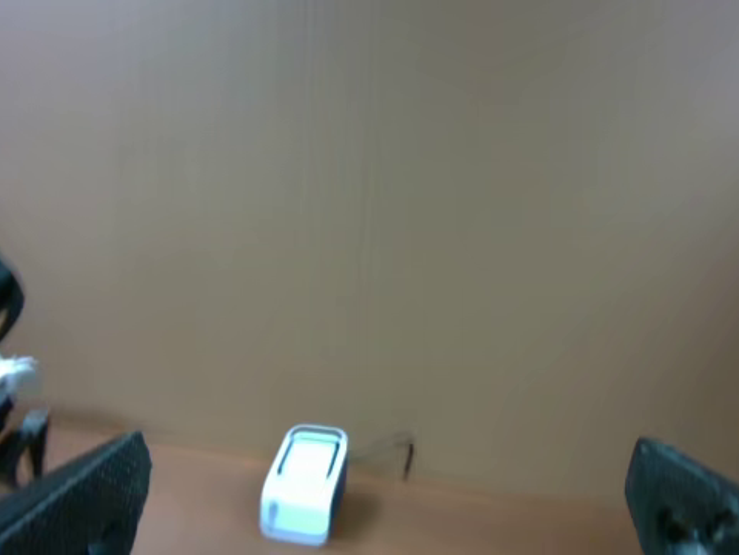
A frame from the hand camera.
What is the depth value of the point at column 670, row 150?

56.7 cm

What is the depth value of the point at column 628, row 523?

63.7 cm

What is the depth value of the point at column 354, row 141?

66.2 cm

What is the depth value of the point at column 690, row 128?

55.7 cm

What is the depth value of the point at column 610, row 421?

65.3 cm

What is the depth value of the point at column 682, row 208?

57.7 cm

Depth estimate for the point at column 625, row 384, please.

63.8 cm

